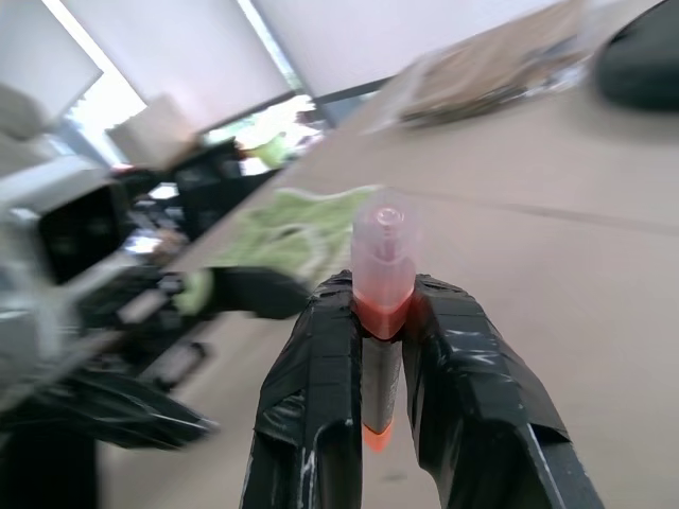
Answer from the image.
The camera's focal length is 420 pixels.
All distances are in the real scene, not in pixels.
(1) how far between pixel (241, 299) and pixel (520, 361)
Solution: around 165 mm
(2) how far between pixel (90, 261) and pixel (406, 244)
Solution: around 168 mm
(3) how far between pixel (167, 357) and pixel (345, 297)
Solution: around 158 mm
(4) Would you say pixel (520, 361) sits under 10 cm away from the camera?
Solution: yes
